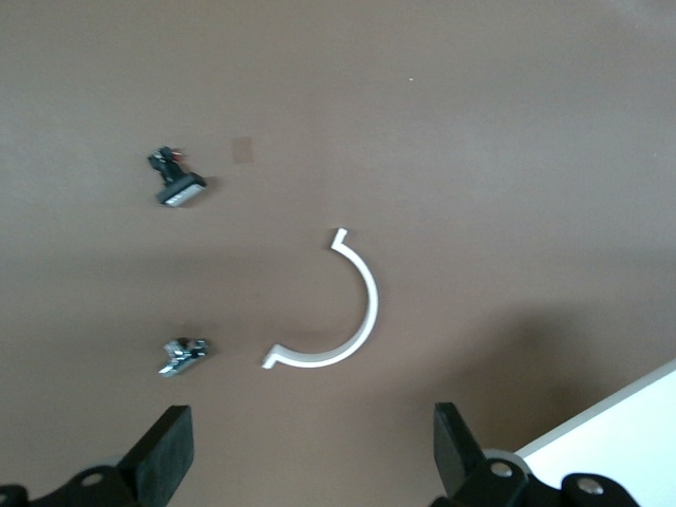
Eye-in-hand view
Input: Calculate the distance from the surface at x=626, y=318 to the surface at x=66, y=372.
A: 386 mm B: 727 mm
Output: B
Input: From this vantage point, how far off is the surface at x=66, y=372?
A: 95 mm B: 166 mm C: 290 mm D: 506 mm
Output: D
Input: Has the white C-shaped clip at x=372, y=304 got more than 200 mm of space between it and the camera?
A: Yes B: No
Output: A
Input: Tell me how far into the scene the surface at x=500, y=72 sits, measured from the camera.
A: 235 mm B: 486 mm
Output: B
